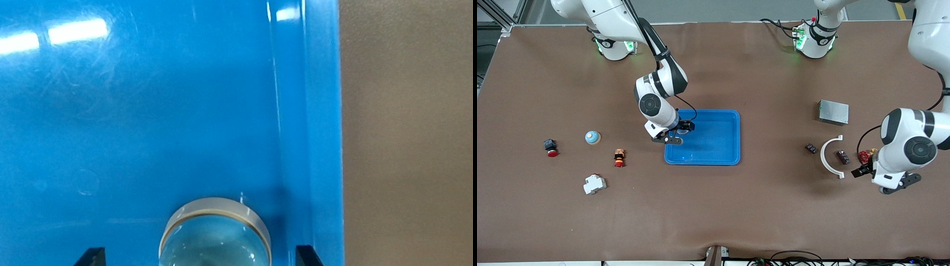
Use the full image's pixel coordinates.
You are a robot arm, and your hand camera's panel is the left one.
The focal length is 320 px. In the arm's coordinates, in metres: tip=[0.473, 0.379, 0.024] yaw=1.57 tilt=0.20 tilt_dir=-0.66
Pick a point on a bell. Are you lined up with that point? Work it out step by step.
Bell: at (215, 254)
Spot straight below the gripper: (200, 252)
Error right in the picture ≈ 0.009 m
Error up in the picture ≈ 0.004 m
Picture right, in the arm's axes = (cos(yaw), sin(yaw)) = (cos(1.57), sin(1.57)) = (0.001, 1.000)
Picture up, in the arm's axes = (-sin(yaw), cos(yaw)) = (-1.000, 0.001)
Move = error right × picture right + error up × picture up = 0.009 × (0.001, 1.000) + 0.004 × (-1.000, 0.001) = (-0.004, 0.009) m
Target = tip + move = (0.473, 0.379) + (-0.004, 0.009) = (0.469, 0.388) m
Distance to move = √((-0.004)² + 0.009²) = 0.010 m
Lined up (within 0.02 m)? 0.010 < 0.02, so yes
